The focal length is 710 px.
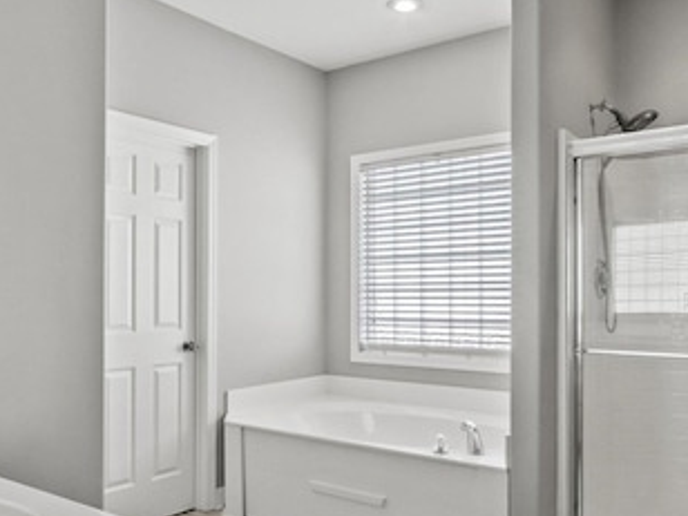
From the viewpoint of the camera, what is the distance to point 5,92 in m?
2.32

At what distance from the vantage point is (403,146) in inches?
168

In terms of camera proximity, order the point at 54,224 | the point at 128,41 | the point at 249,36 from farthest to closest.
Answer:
the point at 249,36 > the point at 128,41 > the point at 54,224

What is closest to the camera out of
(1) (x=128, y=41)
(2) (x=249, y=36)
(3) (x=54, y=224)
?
(3) (x=54, y=224)

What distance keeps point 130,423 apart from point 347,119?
2.30 metres

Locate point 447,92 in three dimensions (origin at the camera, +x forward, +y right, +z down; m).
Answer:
(4.13, 0.60, -0.96)

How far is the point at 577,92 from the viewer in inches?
121

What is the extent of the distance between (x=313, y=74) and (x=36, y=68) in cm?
240

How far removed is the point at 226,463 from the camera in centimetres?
373

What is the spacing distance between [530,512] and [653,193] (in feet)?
4.36

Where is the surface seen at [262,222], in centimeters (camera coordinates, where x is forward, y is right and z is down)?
(417, -48, -21)

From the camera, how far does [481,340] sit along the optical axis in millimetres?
3971

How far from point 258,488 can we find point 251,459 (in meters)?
0.15

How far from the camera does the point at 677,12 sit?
3382 millimetres

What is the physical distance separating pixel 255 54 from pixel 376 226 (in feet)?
4.14

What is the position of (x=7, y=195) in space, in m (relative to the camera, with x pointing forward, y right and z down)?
(2.32, -1.11, -0.21)

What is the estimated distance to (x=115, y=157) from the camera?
350 cm

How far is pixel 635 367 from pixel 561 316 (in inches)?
13.4

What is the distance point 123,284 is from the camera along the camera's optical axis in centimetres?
356

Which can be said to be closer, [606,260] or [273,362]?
[606,260]

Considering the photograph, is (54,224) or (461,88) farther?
(461,88)

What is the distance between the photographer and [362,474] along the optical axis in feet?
10.5
